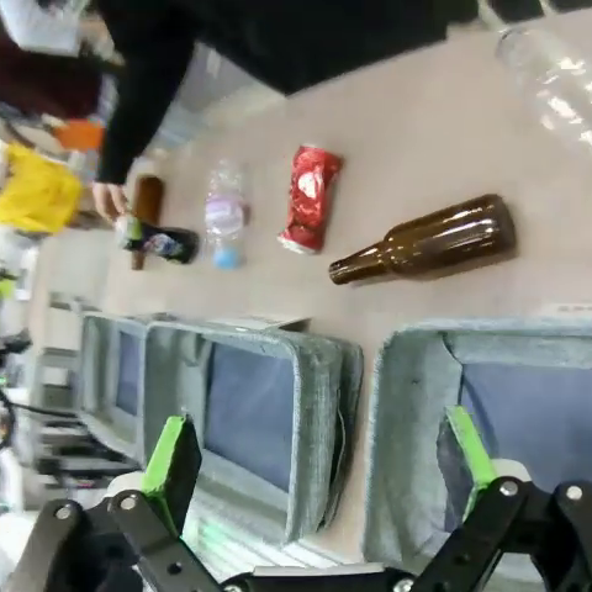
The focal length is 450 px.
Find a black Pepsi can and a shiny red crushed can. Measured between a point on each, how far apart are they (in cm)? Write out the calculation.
Black Pepsi can: pixel (163, 241), depth ≈ 69.5 cm
Shiny red crushed can: pixel (311, 199), depth ≈ 51.3 cm
Gap in the image plane ≈ 23.8 cm
Depth gap = 69.5 − 51.3 = 18.2 cm
Total distance = √(gap in the image plane² + depth gap²) = √(23.8² + 18.2²) = 30.0 cm
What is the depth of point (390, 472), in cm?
37.8
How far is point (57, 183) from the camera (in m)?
2.152
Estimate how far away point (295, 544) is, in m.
0.491
